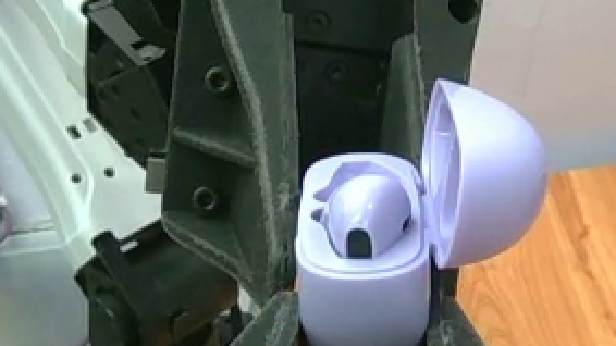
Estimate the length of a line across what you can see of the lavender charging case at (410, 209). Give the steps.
True span: about 4.6 cm
Edge pixels: (304, 340), (497, 102)
Span in the image = sqrt((497 - 304)^2 + (340 - 102)^2) = 306 px
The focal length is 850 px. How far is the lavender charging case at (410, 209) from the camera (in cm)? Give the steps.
Distance from the camera = focal length * true span / span in the image = 850 * 4.6 / 306 = 12.8 cm
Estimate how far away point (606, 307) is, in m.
0.617
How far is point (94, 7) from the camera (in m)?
0.344
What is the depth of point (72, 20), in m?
0.360
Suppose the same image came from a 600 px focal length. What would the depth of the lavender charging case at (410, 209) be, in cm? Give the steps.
Distance from the camera = focal length * true span / span in the image = 600 * 4.6 / 306 = 9.0 cm
